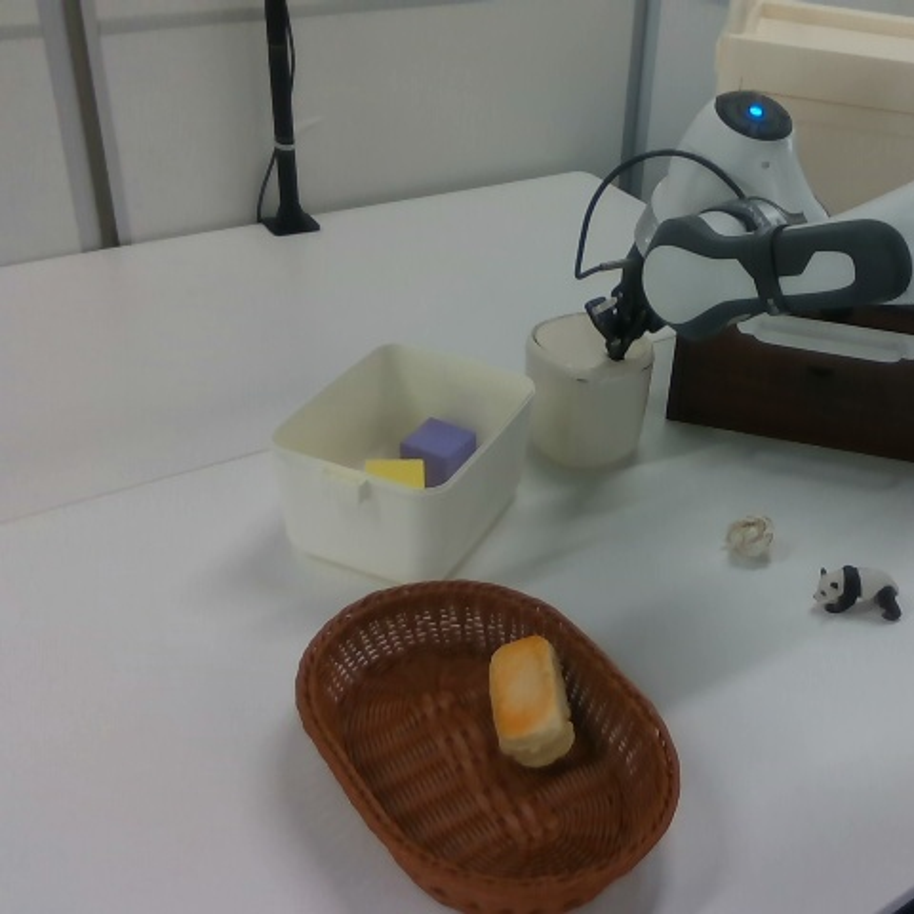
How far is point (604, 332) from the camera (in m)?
1.190
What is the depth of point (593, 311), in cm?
116.7
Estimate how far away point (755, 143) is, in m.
0.956
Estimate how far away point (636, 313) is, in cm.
117.4
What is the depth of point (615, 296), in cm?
116.4
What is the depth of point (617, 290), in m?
1.160
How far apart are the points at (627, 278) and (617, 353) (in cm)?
13.0
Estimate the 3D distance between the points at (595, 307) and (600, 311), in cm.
0.7
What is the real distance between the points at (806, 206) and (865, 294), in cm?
18.2
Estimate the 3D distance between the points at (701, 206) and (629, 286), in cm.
15.0
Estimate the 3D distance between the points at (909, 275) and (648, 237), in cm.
33.0
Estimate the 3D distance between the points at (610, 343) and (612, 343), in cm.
0.4
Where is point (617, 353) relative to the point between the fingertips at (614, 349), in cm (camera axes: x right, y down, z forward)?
0.4, 0.6, -1.6
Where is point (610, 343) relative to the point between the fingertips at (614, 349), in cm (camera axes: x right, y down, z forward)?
-0.4, -0.4, -2.3
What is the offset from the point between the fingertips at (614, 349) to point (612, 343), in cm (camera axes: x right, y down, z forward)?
-0.2, -0.4, -2.7
